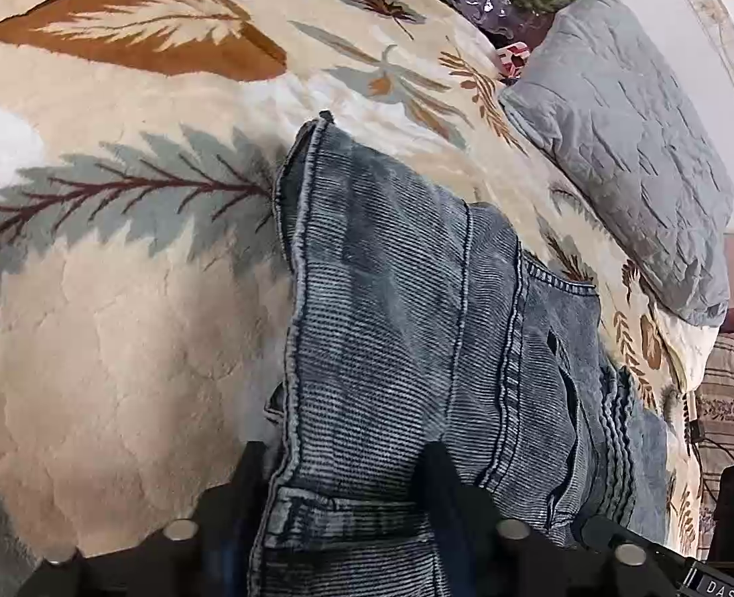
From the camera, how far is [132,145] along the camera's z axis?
127 mm

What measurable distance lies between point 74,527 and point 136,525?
0.019 metres

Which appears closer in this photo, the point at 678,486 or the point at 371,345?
the point at 371,345

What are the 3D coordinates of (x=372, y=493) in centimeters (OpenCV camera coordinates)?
(0.2, 5.0, 9.9)

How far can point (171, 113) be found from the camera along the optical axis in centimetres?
14.2

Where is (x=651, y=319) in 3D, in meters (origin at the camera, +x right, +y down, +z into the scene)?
(0.550, 0.023, 0.654)

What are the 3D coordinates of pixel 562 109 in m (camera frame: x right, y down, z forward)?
(0.265, -0.262, 0.469)

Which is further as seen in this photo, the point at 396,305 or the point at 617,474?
the point at 617,474

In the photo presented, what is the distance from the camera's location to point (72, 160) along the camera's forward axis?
0.109 m

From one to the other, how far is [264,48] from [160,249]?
0.495ft

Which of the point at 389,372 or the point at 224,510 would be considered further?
the point at 389,372

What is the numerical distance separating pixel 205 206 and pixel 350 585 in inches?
5.11

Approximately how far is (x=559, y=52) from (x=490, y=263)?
513 mm

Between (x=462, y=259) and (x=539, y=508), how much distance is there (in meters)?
0.108

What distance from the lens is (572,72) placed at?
0.460 m

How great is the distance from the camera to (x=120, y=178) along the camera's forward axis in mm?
120

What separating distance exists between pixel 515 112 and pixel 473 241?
1.418ft

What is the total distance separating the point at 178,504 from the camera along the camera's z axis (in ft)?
0.325

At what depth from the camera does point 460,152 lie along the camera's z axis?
0.854ft

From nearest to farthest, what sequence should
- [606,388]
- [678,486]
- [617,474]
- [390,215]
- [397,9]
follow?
[390,215] < [617,474] < [606,388] < [397,9] < [678,486]

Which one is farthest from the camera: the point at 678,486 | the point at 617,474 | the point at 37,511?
the point at 678,486

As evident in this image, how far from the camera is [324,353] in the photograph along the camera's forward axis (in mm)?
103

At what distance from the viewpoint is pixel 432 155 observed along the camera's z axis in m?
0.242
